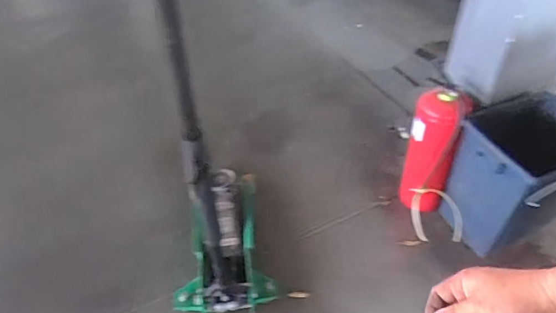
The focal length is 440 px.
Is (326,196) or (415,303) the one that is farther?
(326,196)

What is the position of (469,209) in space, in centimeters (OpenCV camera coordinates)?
(65.9, 18.2, 152.7)

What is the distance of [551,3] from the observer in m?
1.334

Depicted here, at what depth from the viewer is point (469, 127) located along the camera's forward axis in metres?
1.406

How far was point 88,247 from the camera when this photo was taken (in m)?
1.595

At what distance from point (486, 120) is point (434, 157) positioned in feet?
0.653

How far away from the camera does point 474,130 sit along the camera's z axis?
140.6 centimetres

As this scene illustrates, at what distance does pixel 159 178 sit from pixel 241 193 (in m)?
0.334

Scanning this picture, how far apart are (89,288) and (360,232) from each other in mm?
1008

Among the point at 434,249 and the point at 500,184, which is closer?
the point at 500,184

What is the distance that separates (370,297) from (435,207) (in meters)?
0.426

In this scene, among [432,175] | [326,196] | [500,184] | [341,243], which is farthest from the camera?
[326,196]

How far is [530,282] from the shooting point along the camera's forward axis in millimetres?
453

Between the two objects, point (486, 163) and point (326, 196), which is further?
point (326, 196)

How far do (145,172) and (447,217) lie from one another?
116.4 cm

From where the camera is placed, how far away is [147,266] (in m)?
1.619

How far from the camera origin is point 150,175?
173.5 cm

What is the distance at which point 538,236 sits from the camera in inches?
61.12

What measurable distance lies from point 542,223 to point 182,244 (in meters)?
1.292

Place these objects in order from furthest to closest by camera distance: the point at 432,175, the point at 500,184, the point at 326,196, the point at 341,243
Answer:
the point at 326,196
the point at 341,243
the point at 432,175
the point at 500,184

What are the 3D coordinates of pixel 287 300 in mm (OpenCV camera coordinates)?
(31, 484, 1480)

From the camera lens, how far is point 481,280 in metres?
0.484

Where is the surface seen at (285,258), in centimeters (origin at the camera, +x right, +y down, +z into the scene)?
(2.8, 36.6, 158.3)
